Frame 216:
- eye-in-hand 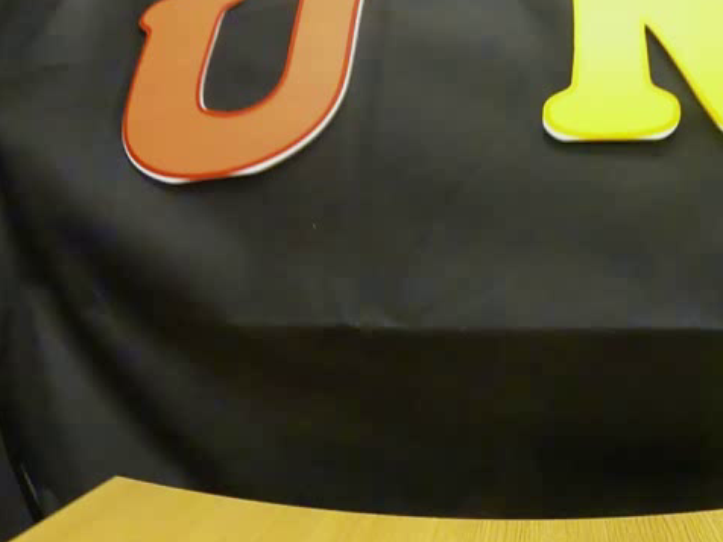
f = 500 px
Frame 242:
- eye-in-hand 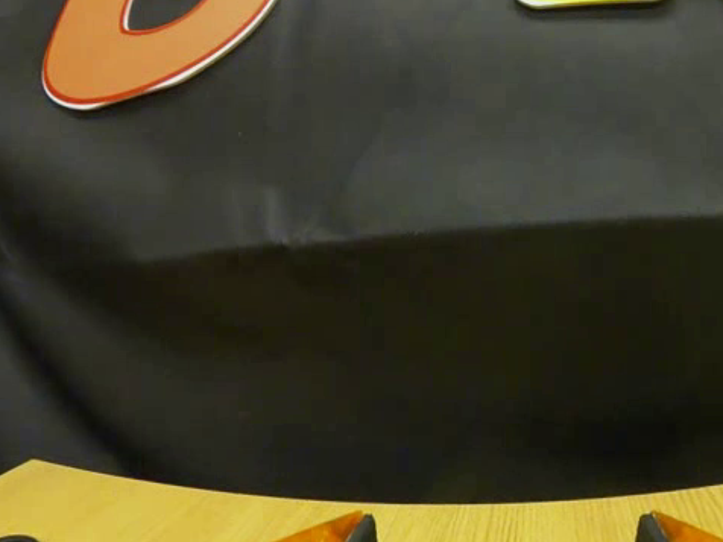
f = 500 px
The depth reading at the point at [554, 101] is 0.244 meters.
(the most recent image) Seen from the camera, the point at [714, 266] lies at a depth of 0.216 meters.
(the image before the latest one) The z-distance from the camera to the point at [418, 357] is 0.382 meters.
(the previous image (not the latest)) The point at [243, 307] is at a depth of 0.440 meters.
